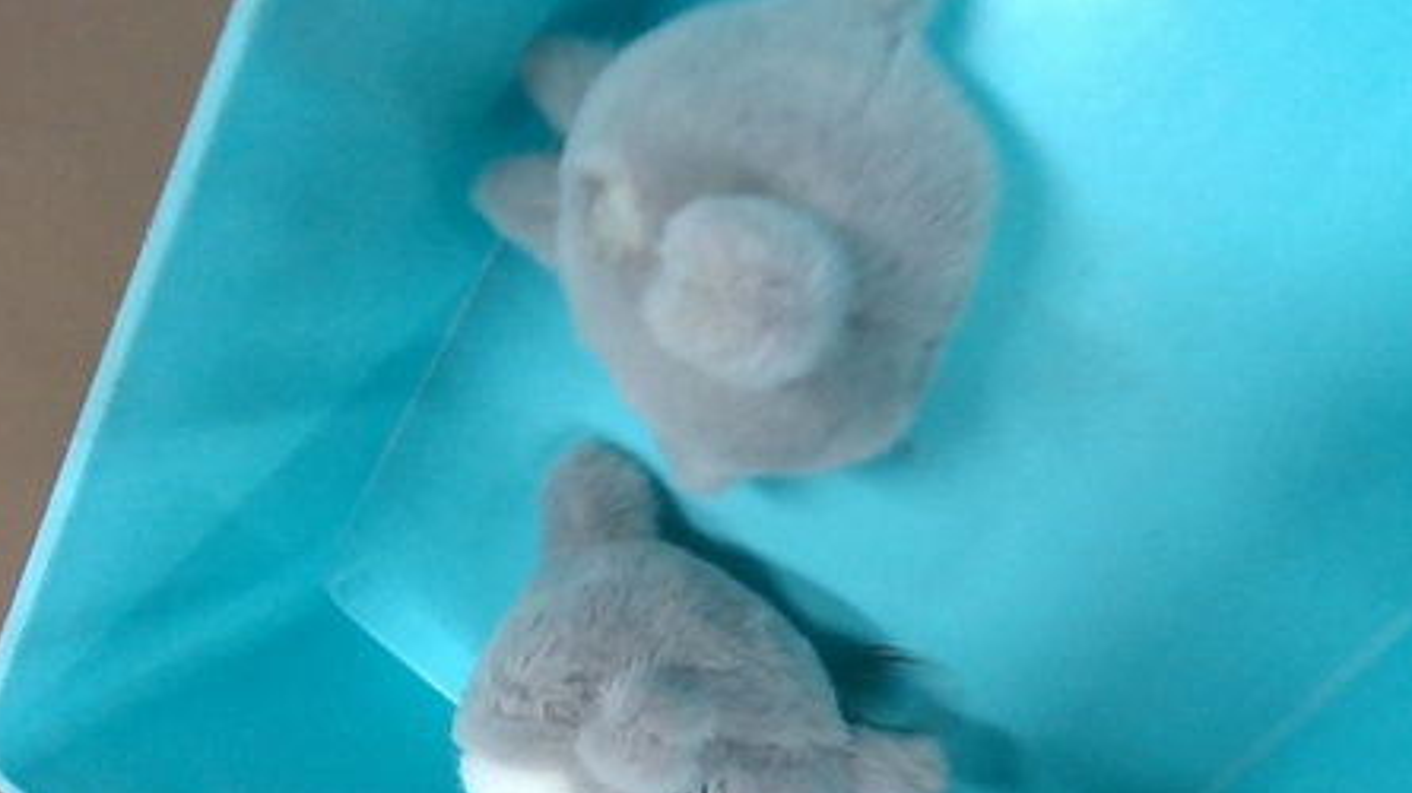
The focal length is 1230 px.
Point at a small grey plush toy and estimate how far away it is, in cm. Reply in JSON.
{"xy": [759, 214], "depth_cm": 19.4}
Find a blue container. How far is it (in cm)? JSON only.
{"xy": [1365, 537], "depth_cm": 26.7}
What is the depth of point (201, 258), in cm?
21.5
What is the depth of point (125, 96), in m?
0.310
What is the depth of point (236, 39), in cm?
18.7
